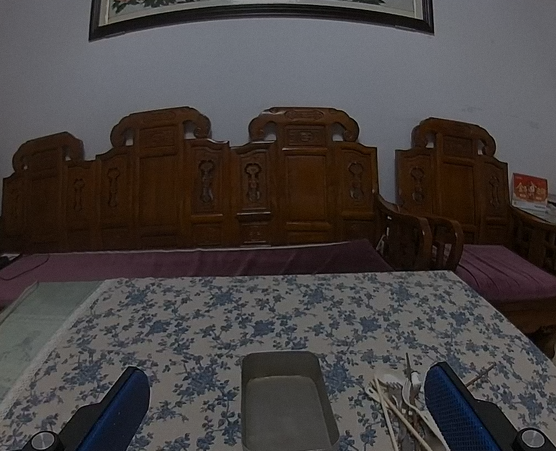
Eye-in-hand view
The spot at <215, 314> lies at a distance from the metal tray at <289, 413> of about 350 mm.
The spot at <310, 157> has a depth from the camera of 1605 mm.
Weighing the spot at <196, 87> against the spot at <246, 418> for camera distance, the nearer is the spot at <246, 418>.
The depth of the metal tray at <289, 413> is 454 mm.
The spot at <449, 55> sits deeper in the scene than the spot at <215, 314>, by 767 mm.
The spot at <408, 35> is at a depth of 1505 mm.
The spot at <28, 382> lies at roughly 471 mm from the camera.
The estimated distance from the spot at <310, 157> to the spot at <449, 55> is 989 mm.
